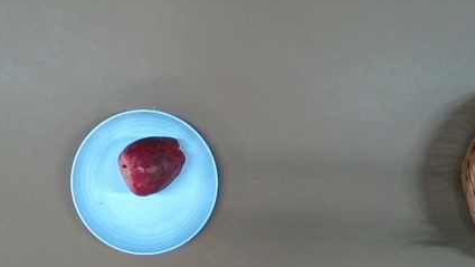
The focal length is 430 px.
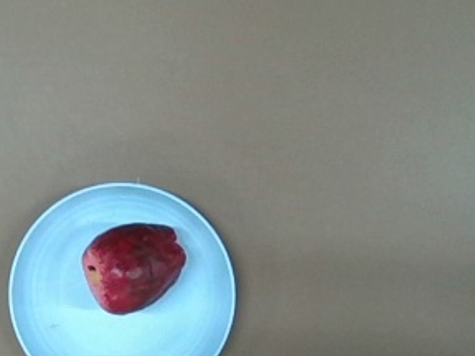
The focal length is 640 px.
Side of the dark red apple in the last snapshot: left.
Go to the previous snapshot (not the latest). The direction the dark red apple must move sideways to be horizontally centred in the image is right.
